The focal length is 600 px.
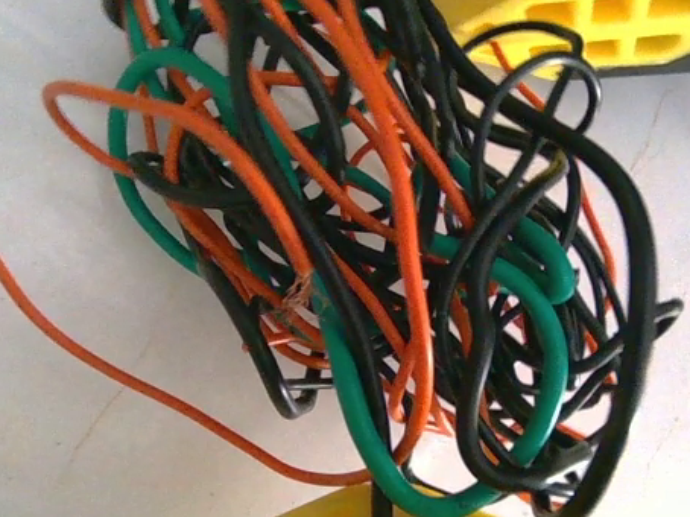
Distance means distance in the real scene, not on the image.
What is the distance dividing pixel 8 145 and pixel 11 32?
0.021 m

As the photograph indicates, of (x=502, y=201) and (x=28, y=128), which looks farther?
(x=28, y=128)

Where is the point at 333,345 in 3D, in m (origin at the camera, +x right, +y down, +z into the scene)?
(-0.001, 0.011, 0.074)

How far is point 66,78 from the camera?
11.6 centimetres

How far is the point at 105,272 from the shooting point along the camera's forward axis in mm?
114

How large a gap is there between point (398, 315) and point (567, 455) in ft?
0.093

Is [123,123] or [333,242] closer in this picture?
[333,242]

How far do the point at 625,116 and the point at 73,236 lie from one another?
0.160 meters

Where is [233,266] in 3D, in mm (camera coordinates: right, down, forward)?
(-18, 1, 96)

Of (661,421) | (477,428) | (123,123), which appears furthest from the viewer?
(661,421)

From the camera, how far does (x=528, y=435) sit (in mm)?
75

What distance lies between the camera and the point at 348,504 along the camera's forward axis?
8.2 cm

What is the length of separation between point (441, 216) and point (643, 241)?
0.087 feet

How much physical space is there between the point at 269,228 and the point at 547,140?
4.2cm

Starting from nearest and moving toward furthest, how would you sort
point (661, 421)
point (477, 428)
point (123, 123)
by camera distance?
point (477, 428), point (123, 123), point (661, 421)

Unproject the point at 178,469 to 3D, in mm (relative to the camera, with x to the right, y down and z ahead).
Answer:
(-32, 40, 114)

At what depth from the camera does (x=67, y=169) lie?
0.114 meters

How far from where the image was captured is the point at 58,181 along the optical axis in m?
0.113

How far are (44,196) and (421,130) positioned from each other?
0.071 m

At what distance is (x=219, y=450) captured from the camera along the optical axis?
0.118 metres

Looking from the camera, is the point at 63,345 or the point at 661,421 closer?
the point at 63,345

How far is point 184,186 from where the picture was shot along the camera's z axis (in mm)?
96

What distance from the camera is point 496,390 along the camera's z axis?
0.082 m
